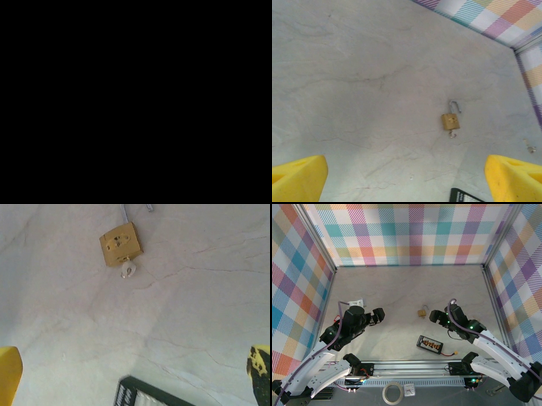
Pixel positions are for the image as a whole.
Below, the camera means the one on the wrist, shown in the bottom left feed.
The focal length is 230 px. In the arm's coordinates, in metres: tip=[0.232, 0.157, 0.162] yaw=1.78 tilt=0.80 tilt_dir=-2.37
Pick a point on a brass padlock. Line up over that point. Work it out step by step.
Brass padlock: pixel (121, 243)
Spot straight below the gripper: (206, 332)
Gap right in the image ≈ -0.086 m
Gap up in the image ≈ 0.100 m
Image right, in the arm's axes = (cos(yaw), sin(yaw)) = (cos(1.78), sin(1.78)) = (-0.208, 0.978)
Image up, in the arm's axes = (-sin(yaw), cos(yaw)) = (-0.978, -0.208)
Move = gap right × image right + gap up × image up = -0.086 × (-0.208, 0.978) + 0.100 × (-0.978, -0.208) = (-0.080, -0.105) m
Target = tip + move = (0.232, 0.157) + (-0.080, -0.105) = (0.152, 0.052) m
Distance to move = √((-0.080)² + (-0.105)²) = 0.132 m
Lined up to begin with (within 0.02 m)? 0.132 ≥ 0.02, so no
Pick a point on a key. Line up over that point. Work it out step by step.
Key: pixel (127, 270)
Spot straight below the gripper: (206, 332)
Gap right in the image ≈ -0.086 m
Gap up in the image ≈ 0.070 m
Image right, in the arm's axes = (cos(yaw), sin(yaw)) = (cos(1.78), sin(1.78)) = (-0.208, 0.978)
Image up, in the arm's axes = (-sin(yaw), cos(yaw)) = (-0.978, -0.208)
Move = gap right × image right + gap up × image up = -0.086 × (-0.208, 0.978) + 0.070 × (-0.978, -0.208) = (-0.051, -0.099) m
Target = tip + move = (0.232, 0.157) + (-0.051, -0.099) = (0.181, 0.058) m
Distance to move = √((-0.051)² + (-0.099)²) = 0.111 m
Lined up to begin with (within 0.02 m)? 0.111 ≥ 0.02, so no
